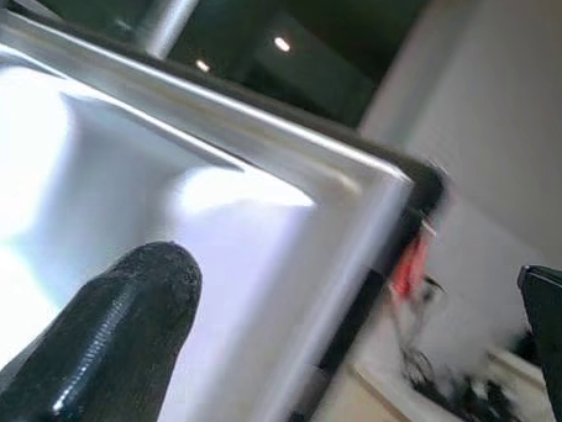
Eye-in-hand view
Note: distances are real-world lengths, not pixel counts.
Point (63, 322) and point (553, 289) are 3.1 inches apart.
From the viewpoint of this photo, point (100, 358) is 2.5 inches away.
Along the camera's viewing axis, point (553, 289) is 3.3 inches out.
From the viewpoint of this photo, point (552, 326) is 3.4 inches away.
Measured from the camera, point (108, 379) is 2.5 inches away.
